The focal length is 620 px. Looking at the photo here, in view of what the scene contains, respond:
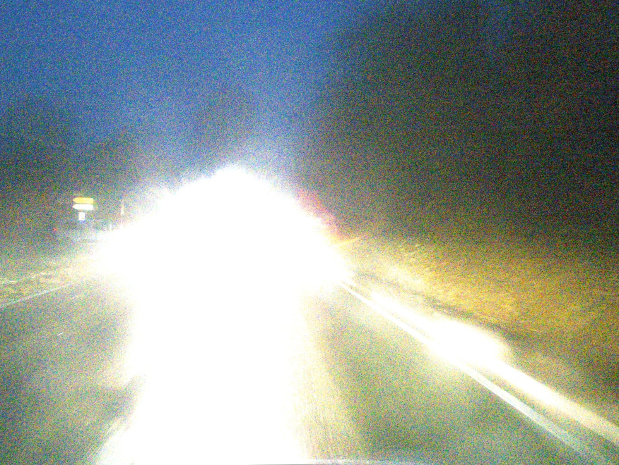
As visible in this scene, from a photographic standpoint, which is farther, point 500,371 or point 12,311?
point 12,311

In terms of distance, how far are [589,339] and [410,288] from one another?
24.1 feet

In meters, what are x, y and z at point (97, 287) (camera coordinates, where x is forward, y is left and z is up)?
(15.03, 5.14, -1.26)

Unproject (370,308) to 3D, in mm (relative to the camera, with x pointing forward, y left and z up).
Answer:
(12510, -1209, -1438)

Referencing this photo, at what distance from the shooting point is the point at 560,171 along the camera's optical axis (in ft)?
57.7

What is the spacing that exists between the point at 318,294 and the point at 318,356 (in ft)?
23.8

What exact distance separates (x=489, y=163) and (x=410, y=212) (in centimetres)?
934

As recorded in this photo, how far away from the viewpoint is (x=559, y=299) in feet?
32.3

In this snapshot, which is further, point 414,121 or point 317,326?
point 414,121

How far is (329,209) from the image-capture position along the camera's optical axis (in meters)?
76.8

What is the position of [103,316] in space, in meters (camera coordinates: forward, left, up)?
(10.28, 3.41, -1.33)

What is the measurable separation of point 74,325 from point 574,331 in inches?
282

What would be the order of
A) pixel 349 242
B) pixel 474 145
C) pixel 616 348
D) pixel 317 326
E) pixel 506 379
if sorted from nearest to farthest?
1. pixel 506 379
2. pixel 616 348
3. pixel 317 326
4. pixel 474 145
5. pixel 349 242

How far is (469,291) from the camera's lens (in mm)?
12909

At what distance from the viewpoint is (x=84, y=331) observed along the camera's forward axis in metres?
9.00

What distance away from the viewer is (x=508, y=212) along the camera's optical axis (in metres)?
17.7

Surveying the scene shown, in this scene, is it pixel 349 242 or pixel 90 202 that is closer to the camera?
pixel 90 202

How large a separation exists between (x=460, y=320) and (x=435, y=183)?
17.9 m

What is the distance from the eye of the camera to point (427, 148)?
25.8 metres

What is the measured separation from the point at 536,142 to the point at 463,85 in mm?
5597

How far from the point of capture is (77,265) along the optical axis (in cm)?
2044

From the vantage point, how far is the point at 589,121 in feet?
56.1

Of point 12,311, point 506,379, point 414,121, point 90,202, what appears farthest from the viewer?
point 90,202
